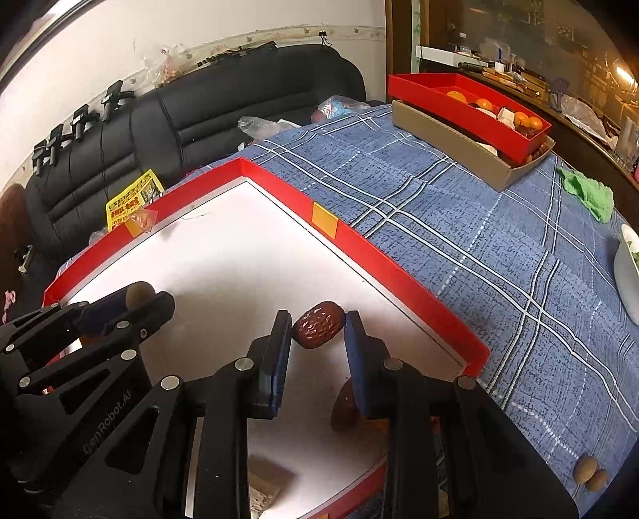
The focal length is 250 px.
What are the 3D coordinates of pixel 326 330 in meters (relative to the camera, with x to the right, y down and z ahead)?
(0.005, 0.033, 0.112)

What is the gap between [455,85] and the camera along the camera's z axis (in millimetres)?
366

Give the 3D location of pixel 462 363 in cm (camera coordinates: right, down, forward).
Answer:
(8.6, 6.1, 11.7)

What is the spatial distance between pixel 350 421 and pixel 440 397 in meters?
0.060

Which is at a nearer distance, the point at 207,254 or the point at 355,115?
the point at 207,254

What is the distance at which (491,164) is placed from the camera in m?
0.213

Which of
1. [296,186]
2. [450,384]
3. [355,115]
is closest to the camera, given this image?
[450,384]

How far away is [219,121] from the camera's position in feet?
2.725

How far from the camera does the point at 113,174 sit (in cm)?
72.4

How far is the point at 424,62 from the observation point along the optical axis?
69.2cm

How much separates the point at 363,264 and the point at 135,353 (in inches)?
5.40

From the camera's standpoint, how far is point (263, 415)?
0.205ft

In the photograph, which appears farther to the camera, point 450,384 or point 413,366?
point 413,366

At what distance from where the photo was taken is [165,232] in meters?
0.202

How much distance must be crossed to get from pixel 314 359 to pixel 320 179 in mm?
177

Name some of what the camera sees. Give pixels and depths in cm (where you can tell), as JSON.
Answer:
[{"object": "wrinkled dark red date", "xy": [318, 330], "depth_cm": 11.1}, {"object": "green cloth", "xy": [587, 196]}, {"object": "white bowl", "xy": [627, 272]}, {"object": "blue plaid tablecloth", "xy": [479, 223], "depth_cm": 18.7}]

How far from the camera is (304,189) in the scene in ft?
0.766

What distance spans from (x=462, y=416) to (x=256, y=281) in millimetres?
144
